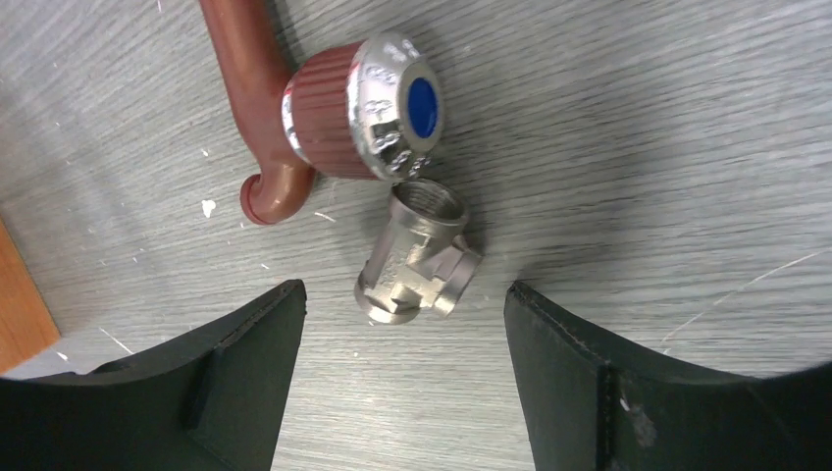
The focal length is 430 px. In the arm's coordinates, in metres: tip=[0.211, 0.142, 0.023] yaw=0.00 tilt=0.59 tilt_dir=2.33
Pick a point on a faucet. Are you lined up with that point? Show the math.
Faucet: at (295, 129)
Where the gripper would land: (402, 292)
Gap right in the picture ≈ -0.021 m
Gap up in the picture ≈ 0.059 m
Picture right, in the arm's axes = (cos(yaw), sin(yaw)) = (cos(0.00), sin(0.00)) = (1.000, 0.000)
Picture up, in the arm's axes = (-sin(yaw), cos(yaw)) = (0.000, 1.000)
Move = gap right × picture right + gap up × picture up = -0.021 × (1.000, 0.000) + 0.059 × (0.000, 1.000) = (-0.021, 0.059) m
Goal = tip + move = (0.211, 0.142) + (-0.021, 0.059) = (0.190, 0.201) m
Length of the move = √((-0.021)² + 0.059²) = 0.063 m
Lined up (within 0.02 m)? 0.063 ≥ 0.02, so no
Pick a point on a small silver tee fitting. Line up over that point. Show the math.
Small silver tee fitting: at (416, 257)
Where the gripper would land: (402, 292)
Gap right in the picture ≈ 0.009 m
Gap up in the picture ≈ 0.019 m
Picture right, in the arm's axes = (cos(yaw), sin(yaw)) = (cos(0.00), sin(0.00)) = (1.000, 0.000)
Picture up, in the arm's axes = (-sin(yaw), cos(yaw)) = (0.000, 1.000)
Move = gap right × picture right + gap up × picture up = 0.009 × (1.000, 0.000) + 0.019 × (0.000, 1.000) = (0.009, 0.019) m
Goal = tip + move = (0.211, 0.142) + (0.009, 0.019) = (0.220, 0.161) m
Length of the move = √(0.009² + 0.019²) = 0.021 m
Lined up before moving (within 0.02 m)? 0.021 ≥ 0.02, so no
